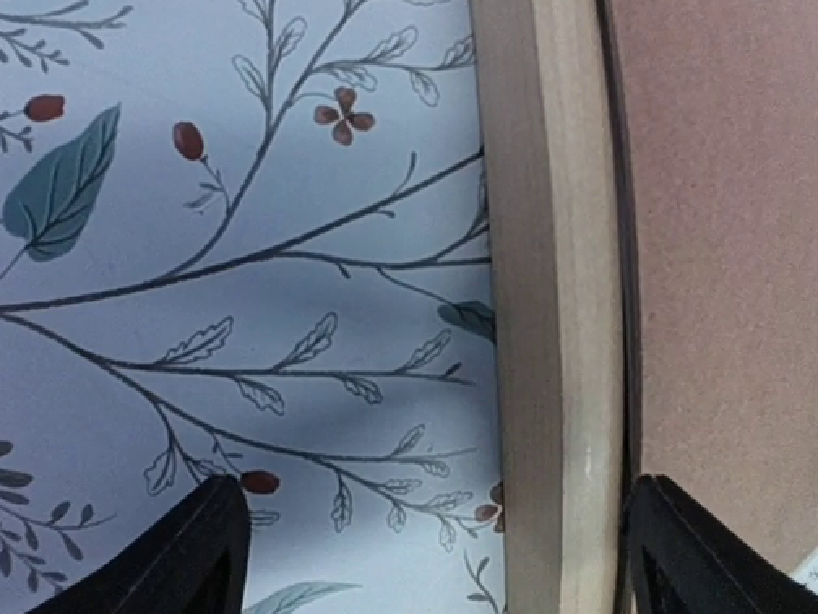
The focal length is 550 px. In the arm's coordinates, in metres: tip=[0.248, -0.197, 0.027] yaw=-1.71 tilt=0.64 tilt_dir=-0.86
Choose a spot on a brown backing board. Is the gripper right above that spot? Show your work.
Brown backing board: at (786, 184)
Where the gripper would land: (387, 462)
Gap right in the image ≈ 0.126 m
Gap up in the image ≈ 0.068 m
Image right, in the arm's axes = (cos(yaw), sin(yaw)) = (cos(-1.71), sin(-1.71)) = (-0.139, -0.990)
Image up, in the arm's axes = (-sin(yaw), cos(yaw)) = (0.990, -0.139)
Move = gap right * image right + gap up * image up = 0.126 * (-0.139, -0.990) + 0.068 * (0.990, -0.139) = (0.050, -0.134) m
Target = tip + move = (0.248, -0.197) + (0.050, -0.134) = (0.298, -0.331) m
Length of the move = sqrt(0.050^2 + (-0.134)^2) = 0.143 m
Lined up (within 0.02 m)? 0.143 >= 0.02, so no
